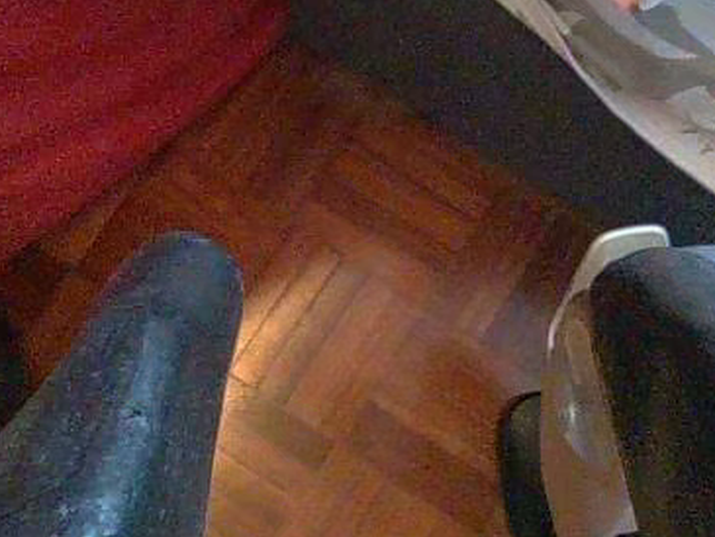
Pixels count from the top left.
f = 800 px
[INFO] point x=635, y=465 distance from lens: 9.1 centimeters
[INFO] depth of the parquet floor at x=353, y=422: 61.9 centimeters
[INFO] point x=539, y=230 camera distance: 62.7 centimeters
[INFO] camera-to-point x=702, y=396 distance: 7.3 centimeters
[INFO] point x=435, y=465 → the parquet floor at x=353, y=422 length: 7.1 centimeters
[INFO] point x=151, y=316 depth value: 7.6 centimeters
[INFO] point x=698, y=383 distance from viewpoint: 7.4 centimeters
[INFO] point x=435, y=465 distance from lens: 61.0 centimeters
